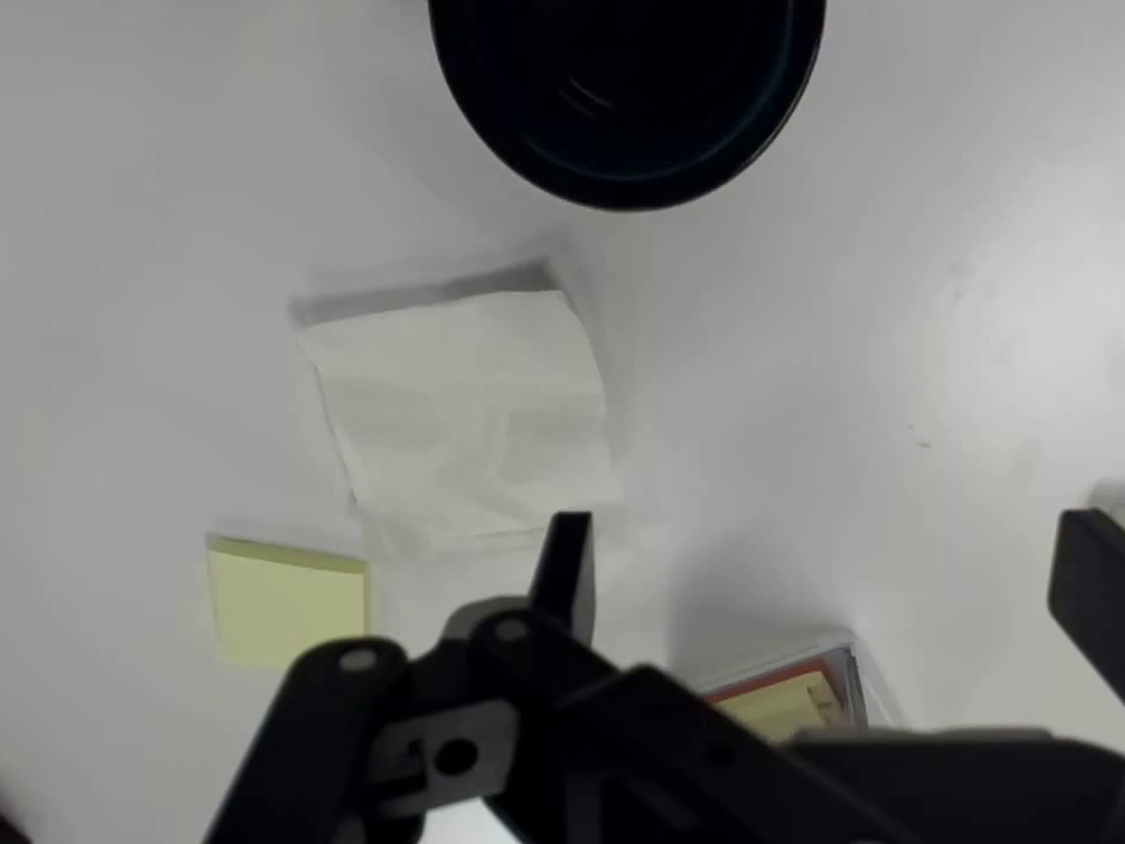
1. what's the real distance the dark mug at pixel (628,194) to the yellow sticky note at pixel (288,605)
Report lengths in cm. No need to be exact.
32 centimeters
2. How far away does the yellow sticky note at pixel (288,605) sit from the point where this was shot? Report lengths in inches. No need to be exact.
18 inches
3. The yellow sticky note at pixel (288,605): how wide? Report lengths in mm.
82 millimeters
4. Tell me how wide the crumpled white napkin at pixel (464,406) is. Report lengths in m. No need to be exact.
0.13 meters
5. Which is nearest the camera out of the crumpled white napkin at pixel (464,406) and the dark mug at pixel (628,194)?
the dark mug
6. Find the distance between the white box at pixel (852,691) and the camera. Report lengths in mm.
430 millimeters
